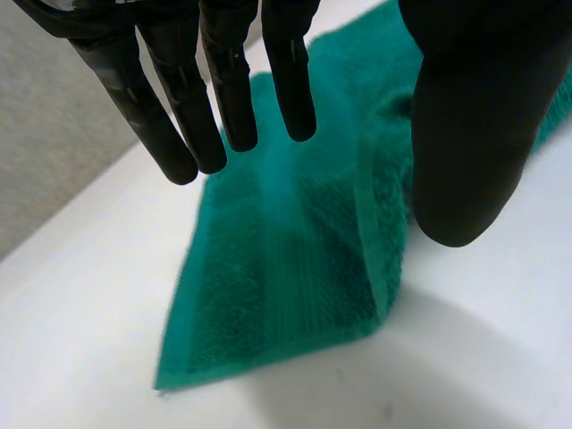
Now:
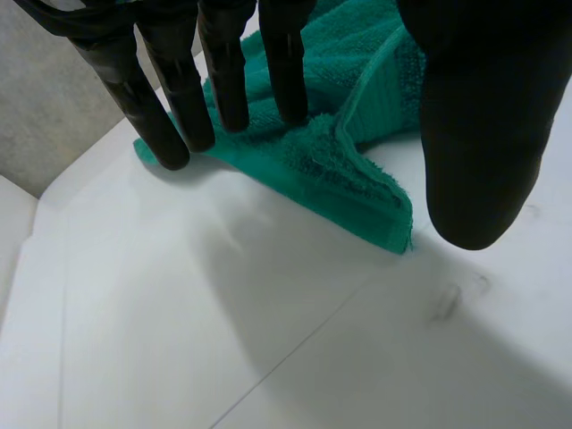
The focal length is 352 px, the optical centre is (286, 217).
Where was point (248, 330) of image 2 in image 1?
out of view
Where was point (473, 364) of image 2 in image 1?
out of view
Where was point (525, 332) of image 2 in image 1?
out of view
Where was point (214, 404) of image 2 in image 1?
out of view
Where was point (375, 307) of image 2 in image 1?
out of view
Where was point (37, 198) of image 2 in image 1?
out of view
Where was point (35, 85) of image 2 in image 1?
out of view
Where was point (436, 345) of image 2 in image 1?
out of view
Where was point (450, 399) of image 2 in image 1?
out of view
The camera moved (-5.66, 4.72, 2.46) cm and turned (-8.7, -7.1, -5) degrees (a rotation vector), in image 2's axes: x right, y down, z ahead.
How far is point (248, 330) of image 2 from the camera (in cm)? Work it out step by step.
Same point in image 1: out of view, so can't triangulate
Depth by eye ≈ 17.0 cm
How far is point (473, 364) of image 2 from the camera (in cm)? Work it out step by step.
Same point in image 1: out of view, so can't triangulate
Depth by eye ≈ 11.5 cm
